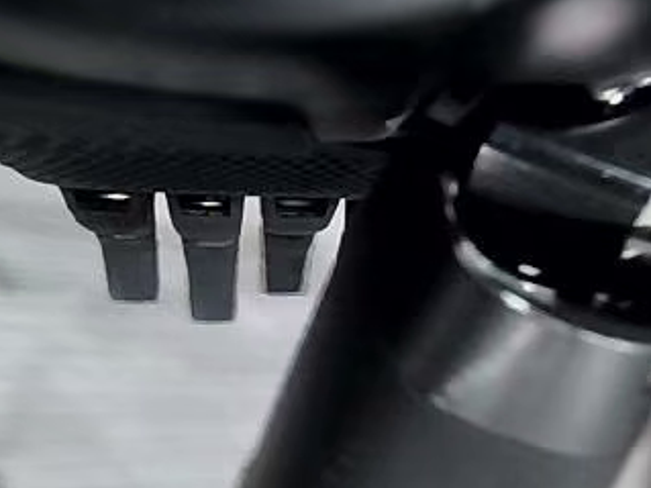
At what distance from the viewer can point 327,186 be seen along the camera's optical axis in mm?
90

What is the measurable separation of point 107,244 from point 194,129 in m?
0.073

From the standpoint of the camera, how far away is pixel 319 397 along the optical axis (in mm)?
71

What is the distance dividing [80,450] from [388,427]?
59.2cm

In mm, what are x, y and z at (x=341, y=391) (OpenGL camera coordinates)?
(2, -17, -68)

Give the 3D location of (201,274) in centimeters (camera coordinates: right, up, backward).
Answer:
(-3.6, -0.9, -17.7)

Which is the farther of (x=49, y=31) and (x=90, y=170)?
(x=90, y=170)

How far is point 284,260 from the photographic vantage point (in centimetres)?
15.3

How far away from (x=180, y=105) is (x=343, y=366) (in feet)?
0.112

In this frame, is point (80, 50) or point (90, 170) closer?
point (80, 50)

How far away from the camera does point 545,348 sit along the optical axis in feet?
0.201

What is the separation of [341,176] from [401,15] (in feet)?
0.104

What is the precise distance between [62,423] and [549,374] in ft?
1.964

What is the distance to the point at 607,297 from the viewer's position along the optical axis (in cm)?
6.2

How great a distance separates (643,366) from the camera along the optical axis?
60 mm

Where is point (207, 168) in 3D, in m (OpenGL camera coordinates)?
(-0.017, 0.010, -0.087)

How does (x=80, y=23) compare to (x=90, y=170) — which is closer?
(x=80, y=23)

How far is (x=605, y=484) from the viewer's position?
0.067m

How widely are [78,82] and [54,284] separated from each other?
0.557m

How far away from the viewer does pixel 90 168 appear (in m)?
0.083

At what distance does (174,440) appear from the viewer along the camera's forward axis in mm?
609
